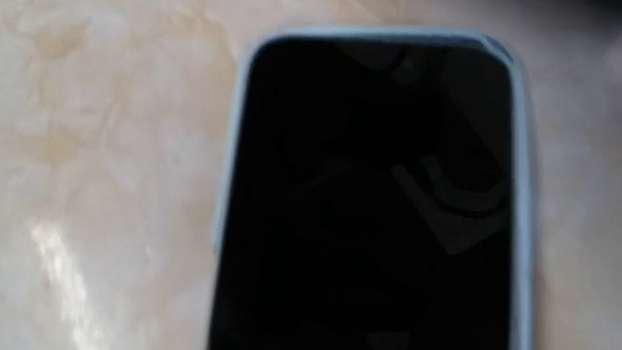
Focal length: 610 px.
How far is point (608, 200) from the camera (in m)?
0.15
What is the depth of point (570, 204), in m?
0.15
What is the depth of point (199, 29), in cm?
18.1
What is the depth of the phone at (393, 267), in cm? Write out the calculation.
Real size ~ 8.1 cm
Edge pixels: (219, 262), (530, 272)
Size in pixels = sqrt((530 - 219)**2 + (272 - 262)**2) = 311 px
Distance = focal length * real size / size in pixels = 610 * 8.1 / 311 = 15.9 cm
